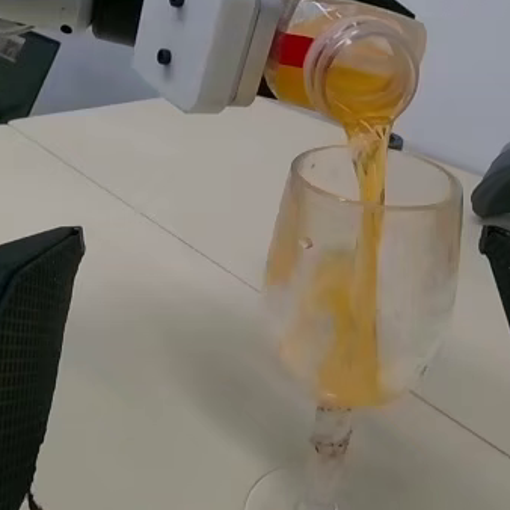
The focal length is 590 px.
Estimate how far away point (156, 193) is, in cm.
57.8
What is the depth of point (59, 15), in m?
0.222
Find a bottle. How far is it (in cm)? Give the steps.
Location: (346, 56)
Edges: (329, 117), (356, 2)
Span in the image = √((356 − 329)² + (117 − 2)²) = 118 px
True span ≈ 3.9 cm
Distance = focal length × true span / span in the image = 590 × 3.9 / 118 = 19.5 cm
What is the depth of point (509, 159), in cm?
54.8
